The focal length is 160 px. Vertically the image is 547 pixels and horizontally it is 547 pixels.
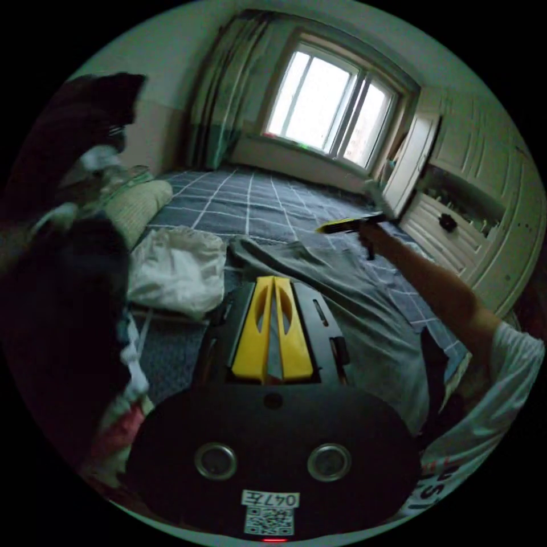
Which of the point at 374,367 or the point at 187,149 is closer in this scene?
the point at 374,367

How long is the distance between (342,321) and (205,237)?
43.9 cm

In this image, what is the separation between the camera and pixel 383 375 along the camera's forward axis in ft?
0.988

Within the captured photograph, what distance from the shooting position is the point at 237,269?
430 mm

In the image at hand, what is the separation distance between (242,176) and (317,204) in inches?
28.75

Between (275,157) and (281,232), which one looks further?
(275,157)

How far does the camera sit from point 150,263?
1.022 feet

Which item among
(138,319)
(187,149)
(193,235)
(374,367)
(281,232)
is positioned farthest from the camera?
(187,149)

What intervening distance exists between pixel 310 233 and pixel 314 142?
6.893ft

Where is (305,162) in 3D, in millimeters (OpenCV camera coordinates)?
(369, -1419, 1649)

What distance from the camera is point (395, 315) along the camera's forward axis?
492 millimetres

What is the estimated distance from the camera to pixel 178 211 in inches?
22.59

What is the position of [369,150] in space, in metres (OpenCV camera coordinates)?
(1.476, -1.998, 1.780)

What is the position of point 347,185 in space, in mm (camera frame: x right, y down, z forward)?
(1039, -1329, 1950)

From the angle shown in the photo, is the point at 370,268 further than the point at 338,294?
Yes

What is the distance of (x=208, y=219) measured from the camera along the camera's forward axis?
1.899 feet

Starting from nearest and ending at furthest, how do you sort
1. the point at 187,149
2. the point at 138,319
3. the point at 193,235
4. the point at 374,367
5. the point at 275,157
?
the point at 138,319 → the point at 374,367 → the point at 193,235 → the point at 187,149 → the point at 275,157

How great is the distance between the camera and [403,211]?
153.6cm

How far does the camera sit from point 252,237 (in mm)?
562

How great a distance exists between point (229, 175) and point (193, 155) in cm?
44.6

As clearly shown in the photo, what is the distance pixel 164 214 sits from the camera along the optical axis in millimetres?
525

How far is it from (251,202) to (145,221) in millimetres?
575

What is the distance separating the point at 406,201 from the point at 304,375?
232.3 centimetres
